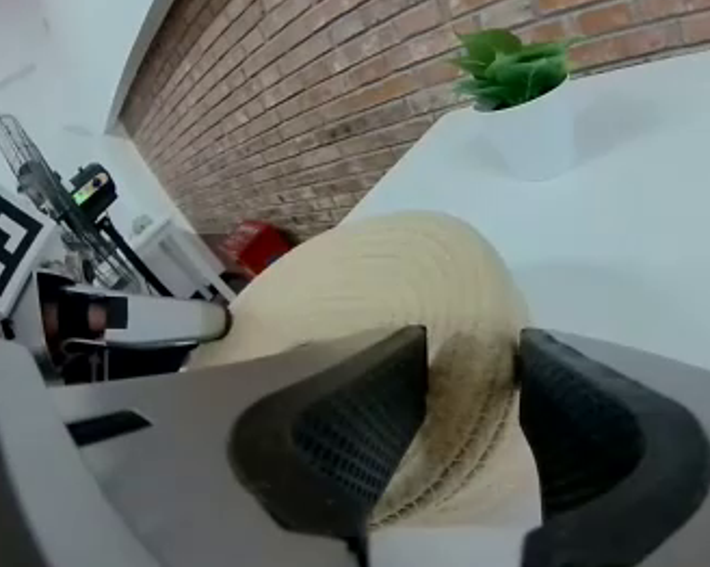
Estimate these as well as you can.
Input: How far is pixel (557,141) from where the picture was taken?
1: 542 millimeters
2: 260 millimeters
Output: 2
Input: How far is pixel (332,128) from where the picture was taken?
1: 309 millimeters
2: 539 millimeters
3: 938 millimeters
4: 178 millimeters
Output: 3
Input: How far is pixel (440,113) from where the picture was taken?
1: 678 millimeters
2: 356 millimeters
3: 187 millimeters
Output: 1
